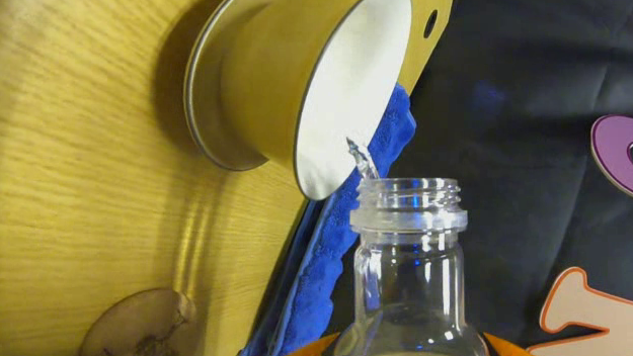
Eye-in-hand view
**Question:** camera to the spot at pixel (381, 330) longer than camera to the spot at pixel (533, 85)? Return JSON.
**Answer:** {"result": false}

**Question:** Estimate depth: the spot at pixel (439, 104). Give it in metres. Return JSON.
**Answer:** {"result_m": 0.561}

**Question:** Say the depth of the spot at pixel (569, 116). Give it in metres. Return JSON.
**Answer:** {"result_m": 0.425}

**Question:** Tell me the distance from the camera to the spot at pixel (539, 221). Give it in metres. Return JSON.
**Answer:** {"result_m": 0.407}

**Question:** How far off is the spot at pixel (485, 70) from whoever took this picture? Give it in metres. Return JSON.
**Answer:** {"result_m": 0.508}

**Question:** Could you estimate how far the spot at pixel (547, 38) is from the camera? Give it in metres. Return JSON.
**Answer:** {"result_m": 0.405}

